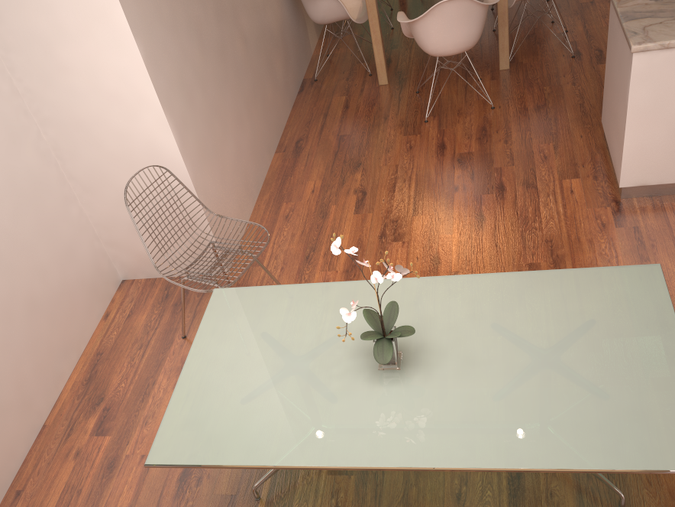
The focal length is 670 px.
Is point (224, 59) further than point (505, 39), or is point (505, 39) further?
point (505, 39)

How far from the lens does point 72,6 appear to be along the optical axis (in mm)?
3143

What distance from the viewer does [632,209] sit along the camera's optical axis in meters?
3.79

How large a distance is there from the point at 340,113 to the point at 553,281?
3085mm

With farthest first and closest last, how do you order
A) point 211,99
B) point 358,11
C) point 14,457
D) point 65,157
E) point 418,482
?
point 358,11 > point 211,99 > point 65,157 > point 14,457 > point 418,482

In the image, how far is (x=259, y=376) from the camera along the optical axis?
2565mm

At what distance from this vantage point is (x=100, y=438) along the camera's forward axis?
3224 mm

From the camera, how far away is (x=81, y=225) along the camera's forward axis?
3857 millimetres

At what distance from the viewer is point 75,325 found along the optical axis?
3.71 m

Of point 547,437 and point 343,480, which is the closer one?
point 547,437

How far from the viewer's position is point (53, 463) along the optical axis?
10.4 feet

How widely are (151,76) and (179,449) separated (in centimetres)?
185

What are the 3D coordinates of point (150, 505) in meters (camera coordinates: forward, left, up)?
(2.86, 0.82, -1.10)

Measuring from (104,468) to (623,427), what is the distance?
7.44 ft

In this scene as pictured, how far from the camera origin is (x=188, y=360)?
8.90 feet

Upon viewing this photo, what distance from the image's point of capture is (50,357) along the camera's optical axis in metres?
3.48

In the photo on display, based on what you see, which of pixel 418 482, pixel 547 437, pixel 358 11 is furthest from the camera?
pixel 358 11

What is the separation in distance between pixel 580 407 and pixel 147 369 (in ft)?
7.44

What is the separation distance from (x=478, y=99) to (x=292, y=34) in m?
1.69

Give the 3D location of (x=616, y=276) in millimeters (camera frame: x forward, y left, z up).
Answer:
(2612, -1080, -90)

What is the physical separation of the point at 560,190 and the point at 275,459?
8.51 ft

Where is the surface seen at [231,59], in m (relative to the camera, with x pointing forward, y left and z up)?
(4.38, 0.67, 1.21)

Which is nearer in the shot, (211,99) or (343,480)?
(343,480)
